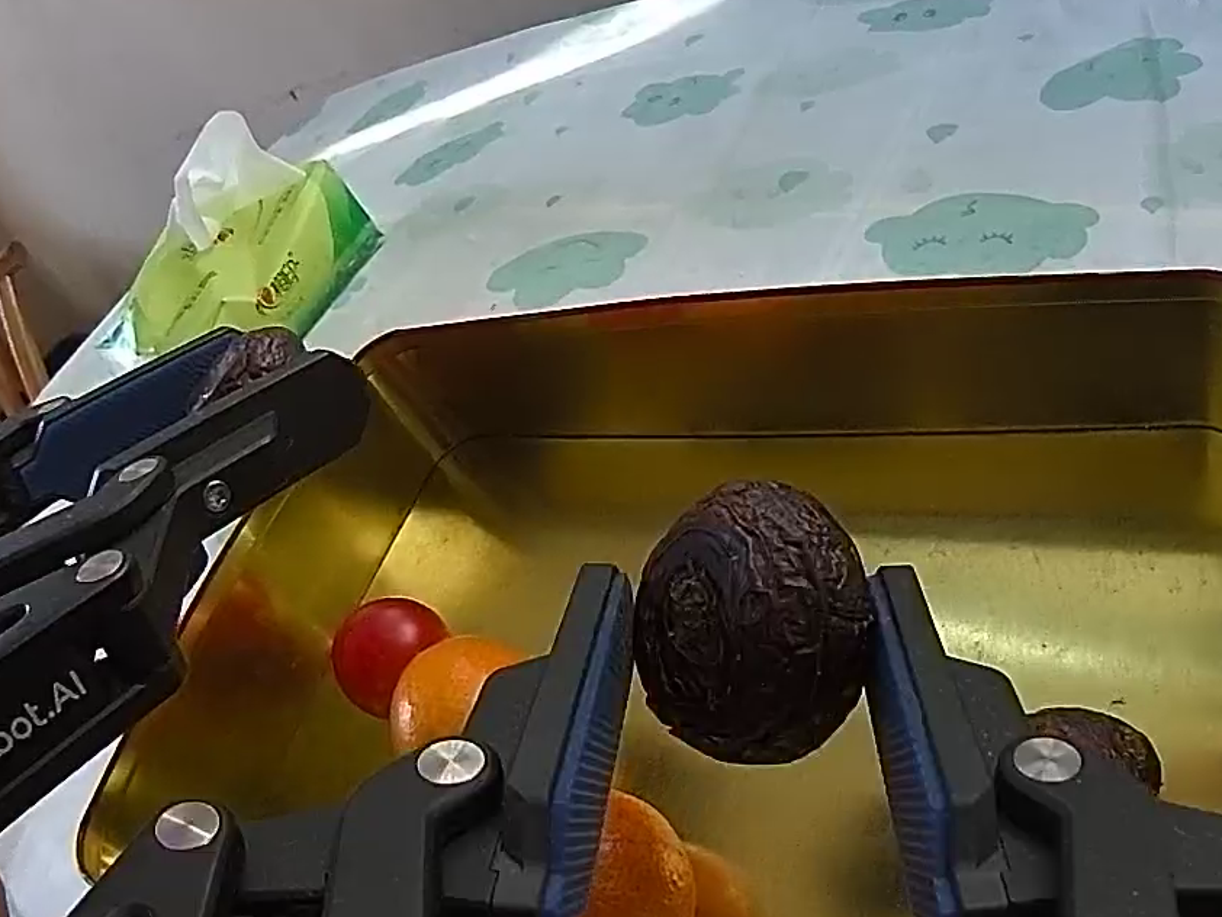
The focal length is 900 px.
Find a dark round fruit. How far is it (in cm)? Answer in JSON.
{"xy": [753, 611], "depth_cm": 10.1}
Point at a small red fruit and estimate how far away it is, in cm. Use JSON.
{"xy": [375, 644], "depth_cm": 19.3}
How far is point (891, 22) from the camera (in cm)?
40.0
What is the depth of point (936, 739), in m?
0.077
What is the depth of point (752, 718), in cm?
10.0
